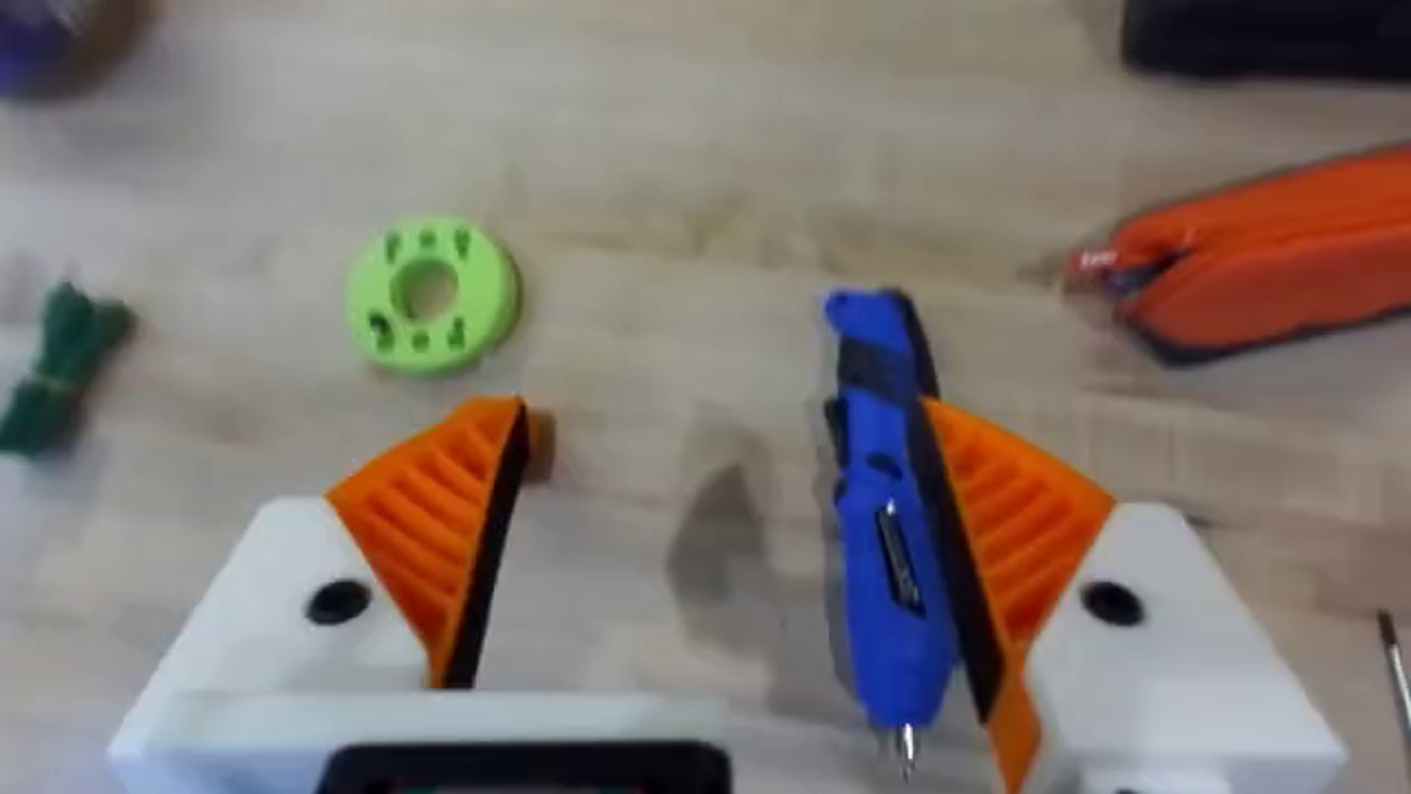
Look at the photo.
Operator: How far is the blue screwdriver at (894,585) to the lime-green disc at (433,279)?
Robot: 290 mm
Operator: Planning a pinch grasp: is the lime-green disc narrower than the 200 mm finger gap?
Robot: yes
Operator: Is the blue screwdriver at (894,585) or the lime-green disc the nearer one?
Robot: the blue screwdriver
